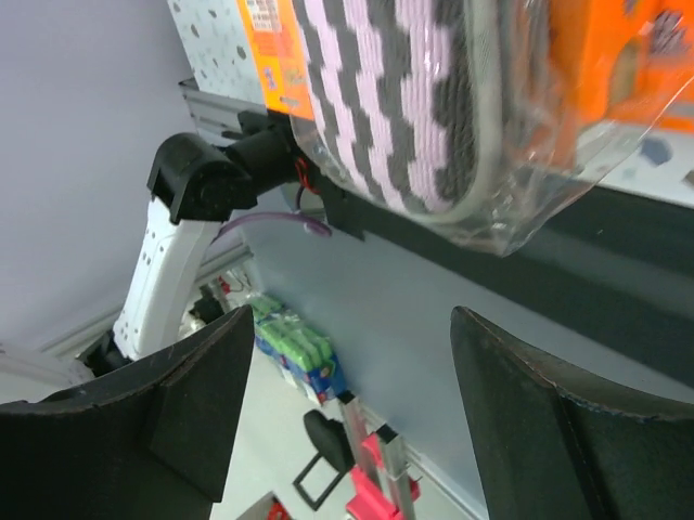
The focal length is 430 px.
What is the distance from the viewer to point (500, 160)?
121mm

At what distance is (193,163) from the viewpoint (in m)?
0.40

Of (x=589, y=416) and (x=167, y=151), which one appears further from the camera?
(x=167, y=151)

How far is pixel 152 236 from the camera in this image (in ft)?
1.45

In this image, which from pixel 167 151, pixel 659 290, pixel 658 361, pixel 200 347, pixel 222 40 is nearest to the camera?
pixel 200 347

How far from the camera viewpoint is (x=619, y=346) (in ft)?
0.91

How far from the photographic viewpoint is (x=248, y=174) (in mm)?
432

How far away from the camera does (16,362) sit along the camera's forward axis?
400 millimetres

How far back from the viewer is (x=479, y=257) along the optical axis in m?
0.34

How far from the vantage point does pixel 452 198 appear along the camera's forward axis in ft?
0.43

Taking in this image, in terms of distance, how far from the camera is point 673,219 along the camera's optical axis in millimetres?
218

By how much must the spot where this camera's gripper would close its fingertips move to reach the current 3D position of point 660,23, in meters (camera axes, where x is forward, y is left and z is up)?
(0.000, -0.110, 0.104)

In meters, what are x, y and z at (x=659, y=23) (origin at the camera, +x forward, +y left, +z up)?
(0.150, -0.108, 0.086)

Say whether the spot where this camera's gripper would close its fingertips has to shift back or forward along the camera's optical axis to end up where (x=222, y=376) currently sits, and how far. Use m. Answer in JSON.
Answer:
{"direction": "back", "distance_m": 0.033}

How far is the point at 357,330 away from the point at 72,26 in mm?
551

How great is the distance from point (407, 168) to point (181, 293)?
40.6 centimetres

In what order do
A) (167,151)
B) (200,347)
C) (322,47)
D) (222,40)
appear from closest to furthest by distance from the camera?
1. (200,347)
2. (322,47)
3. (167,151)
4. (222,40)

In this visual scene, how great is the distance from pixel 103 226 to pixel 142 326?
0.28m

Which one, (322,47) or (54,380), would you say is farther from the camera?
(54,380)

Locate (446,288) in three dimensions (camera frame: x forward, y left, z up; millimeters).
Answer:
(394, -84, -20)

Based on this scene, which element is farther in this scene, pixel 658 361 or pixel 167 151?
pixel 167 151

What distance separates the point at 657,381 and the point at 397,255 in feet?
0.78

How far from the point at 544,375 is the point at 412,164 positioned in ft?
0.24

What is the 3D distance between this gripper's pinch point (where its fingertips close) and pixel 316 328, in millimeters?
600

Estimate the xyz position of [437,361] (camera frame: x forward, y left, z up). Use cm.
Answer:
(47.4, -9.1, -10.5)

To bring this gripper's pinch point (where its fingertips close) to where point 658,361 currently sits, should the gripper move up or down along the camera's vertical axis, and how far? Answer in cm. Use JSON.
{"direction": "down", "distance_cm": 4.1}

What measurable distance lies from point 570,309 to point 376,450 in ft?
1.81
